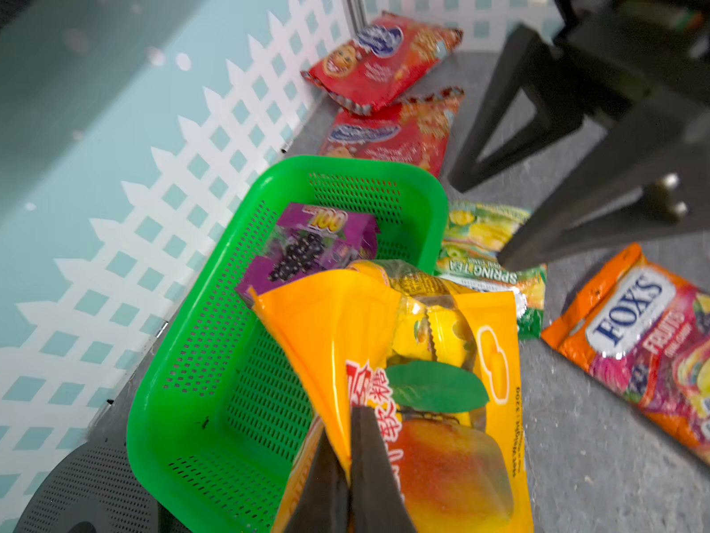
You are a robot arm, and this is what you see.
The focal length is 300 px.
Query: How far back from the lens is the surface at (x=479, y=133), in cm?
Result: roughly 16.8 cm
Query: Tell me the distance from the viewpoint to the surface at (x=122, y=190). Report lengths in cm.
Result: roughly 40.5 cm
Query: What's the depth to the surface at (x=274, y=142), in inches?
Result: roughly 23.9 in
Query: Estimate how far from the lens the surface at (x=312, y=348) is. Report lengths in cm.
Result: roughly 8.0 cm
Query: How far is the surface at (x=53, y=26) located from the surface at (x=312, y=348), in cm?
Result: roughly 47.0 cm
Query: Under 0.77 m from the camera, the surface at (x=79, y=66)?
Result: yes
